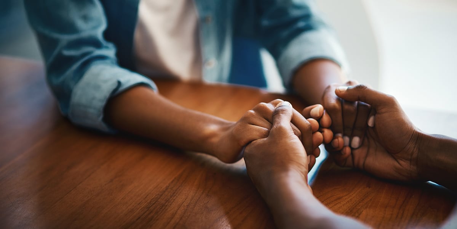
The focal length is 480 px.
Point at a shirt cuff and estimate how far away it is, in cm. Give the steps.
Position in the image: (101, 93)
Endpoints: (70, 119), (128, 70)
Size in the image = √((128 - 70)² + (119 - 70)²) = 76 px
Real size ≈ 12.0 cm
Depth = focal length · real size / size in the image = 480 · 12.0 / 76 = 75.8 cm
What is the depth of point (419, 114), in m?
0.771
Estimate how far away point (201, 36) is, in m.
0.936
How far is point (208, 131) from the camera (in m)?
0.688
